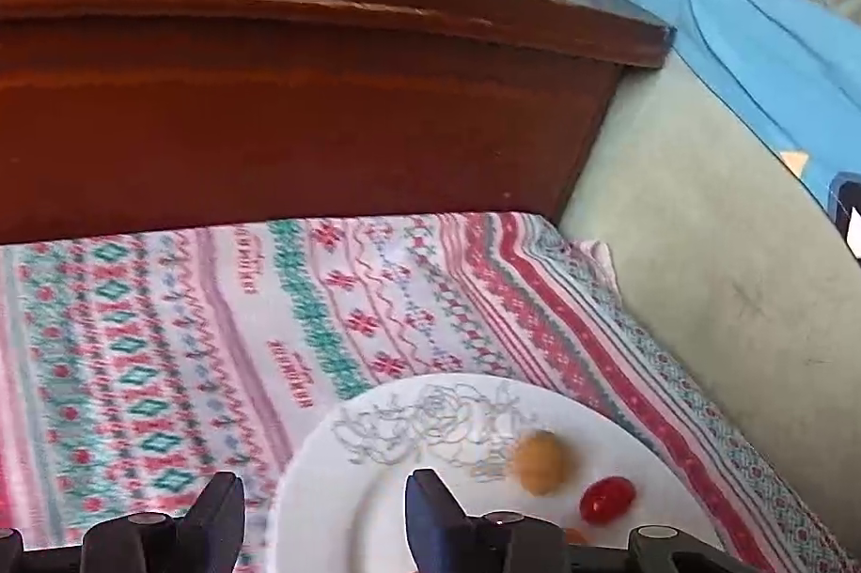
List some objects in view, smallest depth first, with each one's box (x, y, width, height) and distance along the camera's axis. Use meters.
- red date: [579, 476, 57, 50], 0.294 m
- brown round fruit: [509, 430, 62, 66], 0.312 m

